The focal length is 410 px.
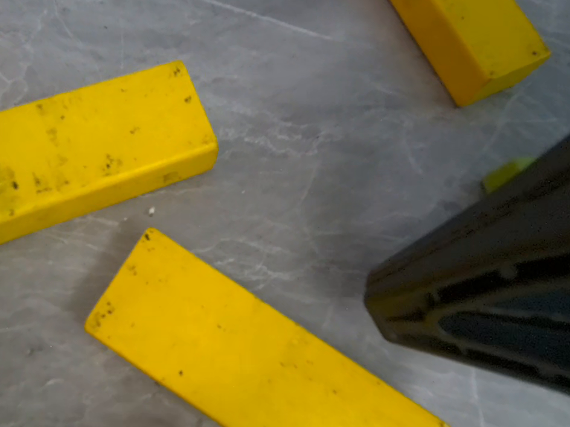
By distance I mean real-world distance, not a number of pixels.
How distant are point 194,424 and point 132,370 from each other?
0.021m

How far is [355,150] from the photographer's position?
14.6cm

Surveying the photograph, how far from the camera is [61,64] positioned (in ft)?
0.412

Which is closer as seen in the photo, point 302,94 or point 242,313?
point 242,313

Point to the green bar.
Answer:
(509, 173)

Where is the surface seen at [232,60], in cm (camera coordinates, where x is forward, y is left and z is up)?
(14.4, 2.0, 5.0)

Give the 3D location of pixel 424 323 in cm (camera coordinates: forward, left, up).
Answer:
(9.6, -3.0, -2.3)

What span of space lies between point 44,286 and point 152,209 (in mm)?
37

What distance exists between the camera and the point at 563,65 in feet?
0.610

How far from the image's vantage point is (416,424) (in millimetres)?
105

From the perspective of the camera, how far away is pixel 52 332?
0.098 metres

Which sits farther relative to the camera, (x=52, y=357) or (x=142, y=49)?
(x=142, y=49)

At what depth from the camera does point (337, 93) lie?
0.152 m

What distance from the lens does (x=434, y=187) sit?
14.9 centimetres

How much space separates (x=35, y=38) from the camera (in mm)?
126

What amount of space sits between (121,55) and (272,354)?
0.338 ft

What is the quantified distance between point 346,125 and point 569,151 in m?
0.076

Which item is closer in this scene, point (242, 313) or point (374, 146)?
point (242, 313)
